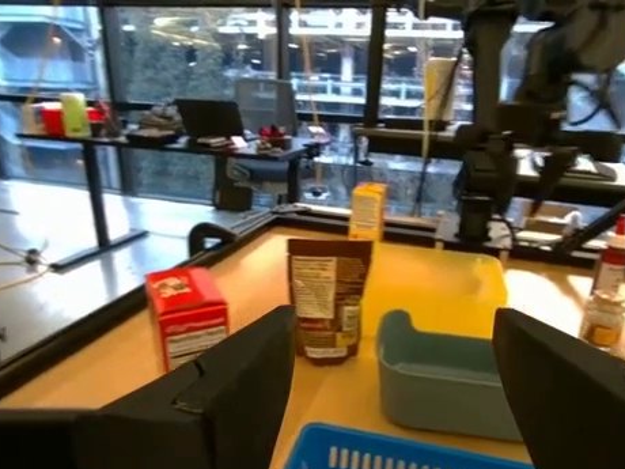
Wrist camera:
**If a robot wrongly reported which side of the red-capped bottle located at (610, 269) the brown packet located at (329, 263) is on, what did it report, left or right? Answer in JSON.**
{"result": "right"}

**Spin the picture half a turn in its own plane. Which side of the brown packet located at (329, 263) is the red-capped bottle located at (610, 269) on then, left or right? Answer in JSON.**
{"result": "left"}

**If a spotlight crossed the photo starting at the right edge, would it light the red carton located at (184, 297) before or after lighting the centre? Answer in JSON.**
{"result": "after"}

